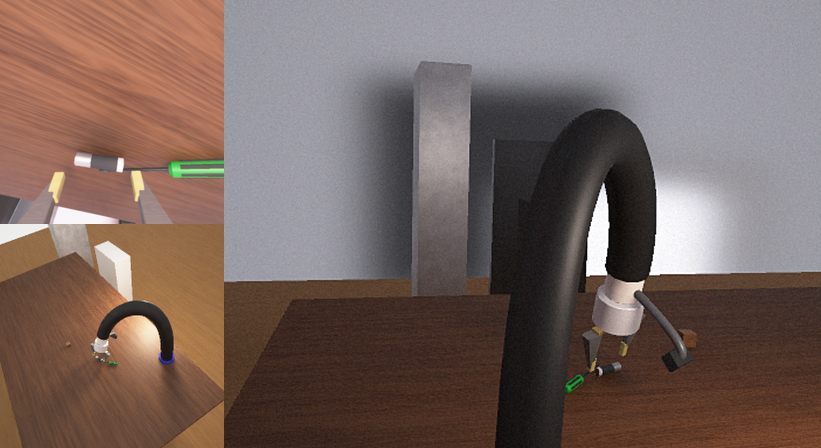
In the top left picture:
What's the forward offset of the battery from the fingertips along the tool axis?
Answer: In the gripper's forward direction, the gap from the tips to the battery measures 0.6 centimeters.
